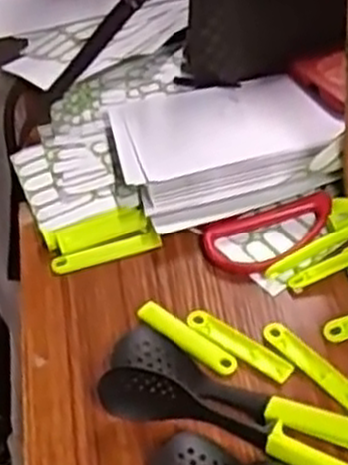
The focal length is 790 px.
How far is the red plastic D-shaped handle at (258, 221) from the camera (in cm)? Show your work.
Endpoints: (200, 246), (331, 207)
Physical size ~ 9.5 cm
Apparent size = sqrt((331 - 200)**2 + (246 - 207)**2) = 137 px
Distance from the camera = focal length * physical size / apparent size = 790 * 9.5 / 137 = 54.8 cm
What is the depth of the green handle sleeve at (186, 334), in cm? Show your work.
Endpoints: (141, 306), (235, 371)
Physical size ~ 7.3 cm
Apparent size = sqrt((235 - 141)**2 + (371 - 306)**2) = 114 px
Distance from the camera = focal length * physical size / apparent size = 790 * 7.3 / 114 = 50.6 cm
